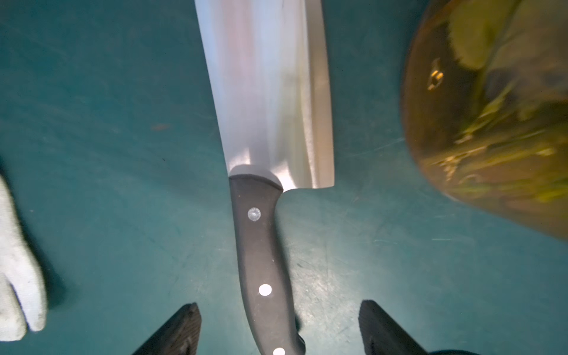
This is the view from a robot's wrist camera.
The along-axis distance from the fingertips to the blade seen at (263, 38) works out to 0.072 m.
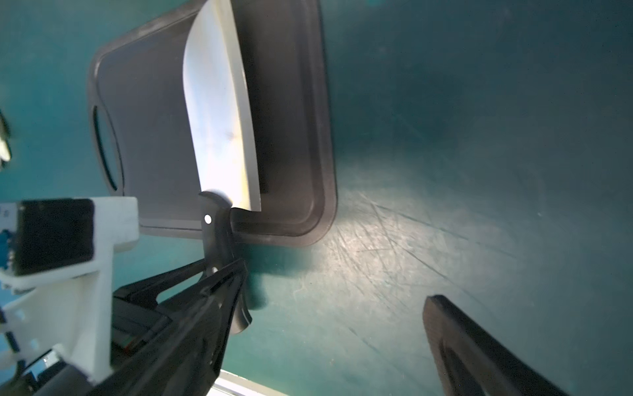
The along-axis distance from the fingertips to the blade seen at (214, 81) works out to 0.132 m.
